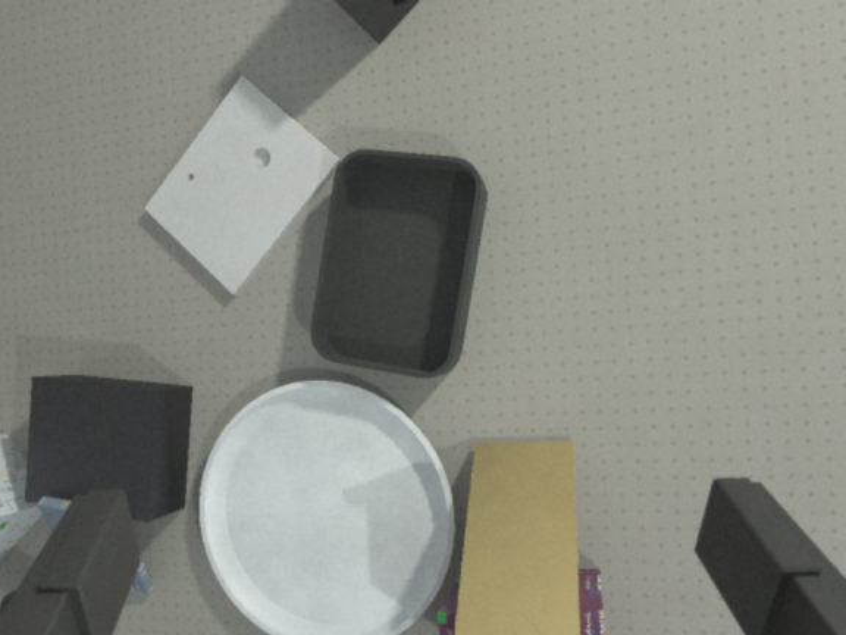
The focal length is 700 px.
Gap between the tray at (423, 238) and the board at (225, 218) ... 0.5 inches
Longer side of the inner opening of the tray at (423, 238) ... 5.8 inches
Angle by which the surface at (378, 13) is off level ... 90 deg
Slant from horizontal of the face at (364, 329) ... 0 deg
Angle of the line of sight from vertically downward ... 13 deg
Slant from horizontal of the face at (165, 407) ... 90 deg
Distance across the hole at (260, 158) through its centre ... 0.6 inches
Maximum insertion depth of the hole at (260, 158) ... 0.2 inches
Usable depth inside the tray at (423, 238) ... 1.1 inches
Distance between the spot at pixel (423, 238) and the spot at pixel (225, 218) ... 6.4 inches
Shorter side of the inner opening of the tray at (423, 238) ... 4.0 inches
